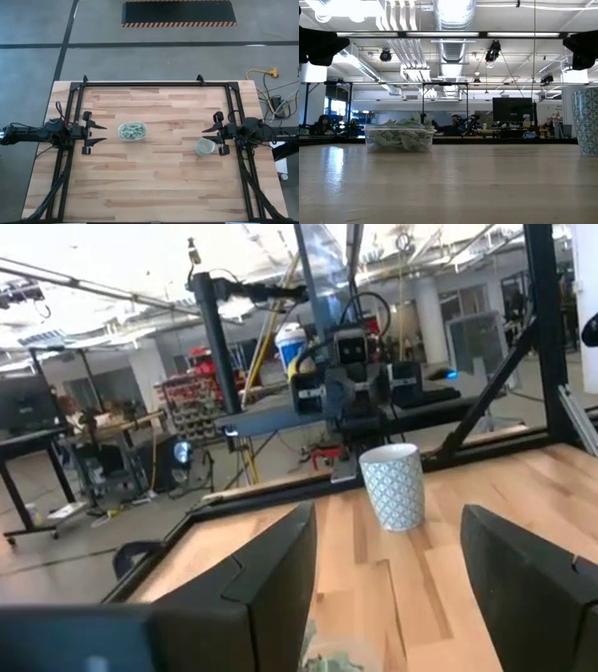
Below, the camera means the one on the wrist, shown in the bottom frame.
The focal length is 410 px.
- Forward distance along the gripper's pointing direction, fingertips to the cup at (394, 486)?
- Roughly 35.9 centimetres ahead of the tips.
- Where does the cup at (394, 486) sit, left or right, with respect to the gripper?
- Right!
